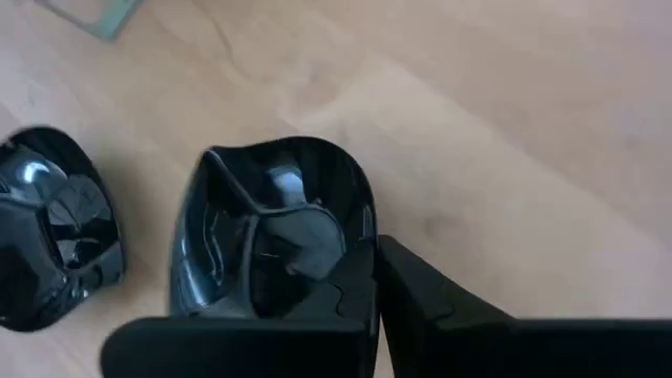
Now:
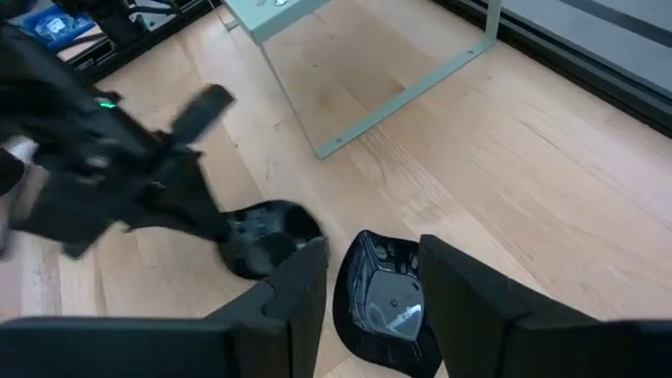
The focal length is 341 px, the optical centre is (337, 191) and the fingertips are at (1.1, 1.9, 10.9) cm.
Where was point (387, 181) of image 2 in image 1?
[233, 44]
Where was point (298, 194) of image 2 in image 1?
[86, 113]
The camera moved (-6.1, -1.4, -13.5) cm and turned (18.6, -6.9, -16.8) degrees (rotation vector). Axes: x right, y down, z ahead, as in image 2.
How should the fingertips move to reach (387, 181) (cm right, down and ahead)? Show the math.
In image 1: (233, 44)
Lens distortion: small
Corrected for the turn = (233, 44) rotated by (-18.6, 6.9, 16.8) degrees = (310, 148)
Parallax in x = 310 - 387 = -77 px
Pixels from centre = 310 - 337 = -27 px
Depth = (focal length · move right - pixels from centre · move ahead) / parallax = (341 · (-6.1) - (-27) · (-13.5)) / (-77) = (-2080.1 - 364.5) / (-77) = -2444.6 / (-77) = 31.7 cm
Right of the camera = (x - centre x) · depth / focal length = (387 - 337) · 31.7 / 341 = 4.6 cm
Down from the camera = (y - centre y) · depth / focal length = (181 - 191) · 31.7 / 341 = -0.9 cm
From the fingertips = (right, down, depth) - fingertips = (4.6, -0.9, 31.7) - (1.1, 1.9, 10.9) = (3.5, -2.8, 20.8) cm
If I closed now, would that point be between the fingertips? no
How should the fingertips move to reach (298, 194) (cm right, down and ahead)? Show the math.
In image 1: (86, 113)
Lens distortion: small
Corrected for the turn = (86, 113) rotated by (-18.6, 6.9, 16.8) degrees = (168, 170)
Parallax in x = 168 - 298 = -130 px
Pixels from centre = 168 - 337 = -169 px
Depth = (focal length · move right - pixels from centre · move ahead) / parallax = (341 · (-6.1) - (-169) · (-13.5)) / (-130) = (-2080.1 - 2281.5) / (-130) = -4361.6 / (-130) = 33.6 cm
Right of the camera = (x - centre x) · depth / focal length = (298 - 337) · 33.6 / 341 = -3.8 cm
Down from the camera = (y - centre y) · depth / focal length = (194 - 191) · 33.6 / 341 = 0.3 cm
From the fingertips = (right, down, depth) - fingertips = (-3.8, 0.3, 33.6) - (1.1, 1.9, 10.9) = (-4.9, -1.6, 22.7) cm
If I closed now, would that point be between the fingertips? no
